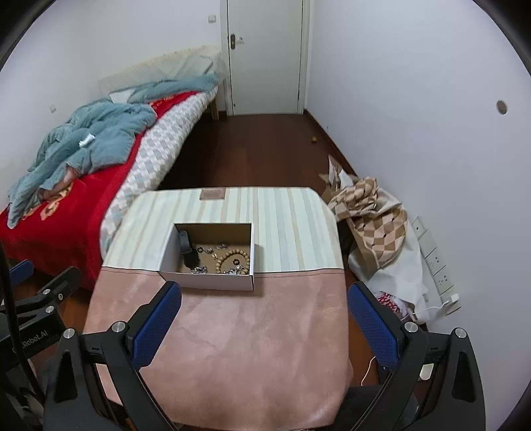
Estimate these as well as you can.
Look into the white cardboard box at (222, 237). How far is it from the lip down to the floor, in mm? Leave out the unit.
69
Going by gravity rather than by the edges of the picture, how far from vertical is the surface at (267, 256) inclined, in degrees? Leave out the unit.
90
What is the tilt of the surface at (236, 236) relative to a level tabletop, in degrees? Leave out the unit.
86
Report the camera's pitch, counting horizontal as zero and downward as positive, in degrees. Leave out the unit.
47
